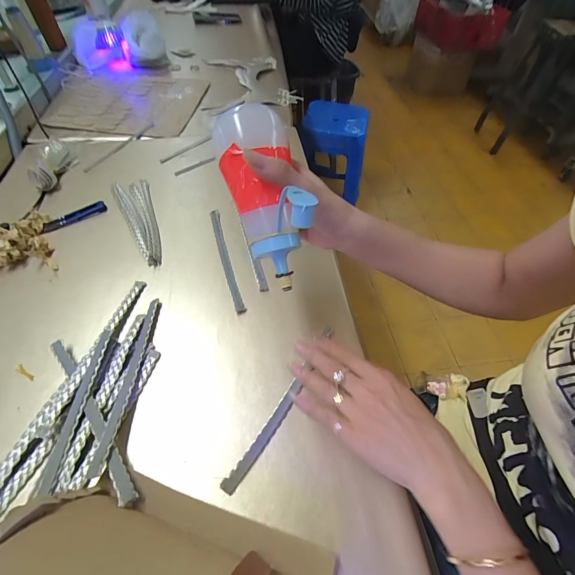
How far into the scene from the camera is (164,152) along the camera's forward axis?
58.4 centimetres

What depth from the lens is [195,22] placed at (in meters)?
1.13

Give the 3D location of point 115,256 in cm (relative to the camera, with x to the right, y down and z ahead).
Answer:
(-24.1, -4.3, 44.0)

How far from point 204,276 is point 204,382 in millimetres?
160

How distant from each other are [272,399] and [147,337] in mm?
156

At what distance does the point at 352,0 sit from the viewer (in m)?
1.19

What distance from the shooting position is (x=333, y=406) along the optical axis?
275 millimetres

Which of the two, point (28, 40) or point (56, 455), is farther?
point (28, 40)

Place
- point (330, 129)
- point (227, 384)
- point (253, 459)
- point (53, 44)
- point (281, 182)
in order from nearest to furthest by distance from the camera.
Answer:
point (281, 182) → point (253, 459) → point (227, 384) → point (53, 44) → point (330, 129)

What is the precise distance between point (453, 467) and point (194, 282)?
1.132 ft

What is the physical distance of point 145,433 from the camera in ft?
1.00

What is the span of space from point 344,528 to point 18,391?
34.4cm

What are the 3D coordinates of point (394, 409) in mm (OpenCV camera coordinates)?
(87, 99, 257)

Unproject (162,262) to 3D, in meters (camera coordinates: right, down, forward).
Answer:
(-0.171, -0.035, 0.432)

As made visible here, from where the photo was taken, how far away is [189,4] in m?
1.17

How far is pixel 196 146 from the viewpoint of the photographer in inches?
23.72

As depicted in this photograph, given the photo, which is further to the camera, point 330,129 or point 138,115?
point 330,129

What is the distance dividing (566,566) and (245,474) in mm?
242

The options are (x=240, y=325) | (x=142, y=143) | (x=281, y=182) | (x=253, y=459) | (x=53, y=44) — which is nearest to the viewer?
(x=281, y=182)

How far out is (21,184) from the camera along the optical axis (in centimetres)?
58.2

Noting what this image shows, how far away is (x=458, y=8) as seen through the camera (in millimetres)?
1957

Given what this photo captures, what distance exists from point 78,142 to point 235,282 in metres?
0.48

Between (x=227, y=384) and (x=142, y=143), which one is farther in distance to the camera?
(x=142, y=143)
